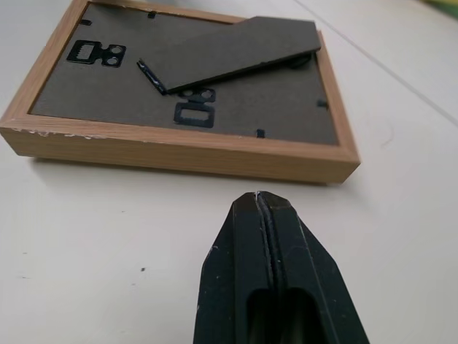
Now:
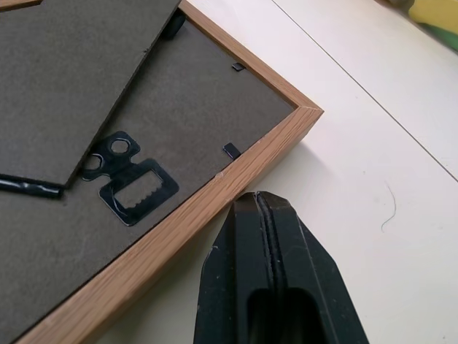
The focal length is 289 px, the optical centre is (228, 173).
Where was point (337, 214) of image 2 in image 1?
hidden
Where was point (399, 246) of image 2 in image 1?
[392, 152]
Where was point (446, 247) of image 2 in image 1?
[432, 154]
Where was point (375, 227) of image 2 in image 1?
[374, 140]
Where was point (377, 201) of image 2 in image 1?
[376, 124]
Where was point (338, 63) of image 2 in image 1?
[346, 34]
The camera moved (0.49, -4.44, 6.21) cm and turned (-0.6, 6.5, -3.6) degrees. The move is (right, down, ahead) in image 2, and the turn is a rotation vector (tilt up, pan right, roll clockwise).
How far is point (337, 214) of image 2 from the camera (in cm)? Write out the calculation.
Same point in image 1: hidden, so can't triangulate
Estimated depth ~ 13.4 cm
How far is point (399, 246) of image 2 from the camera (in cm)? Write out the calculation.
Same point in image 1: (392, 152)
Lens distortion: small
Corrected for the turn = (392, 152) rotated by (0.6, -6.5, 3.6) degrees = (352, 159)
Parallax in y = 159 - 246 = -87 px
Pixels from centre = 159 - 173 = -14 px
Depth = (focal length * move down - pixels from centre * move ahead) / parallax = (289 * (-4.44) - (-14) * 6.21) / (-87) = (-1283.16 - (-86.94)) / (-87) = -1196.22 / (-87) = 13.7 cm
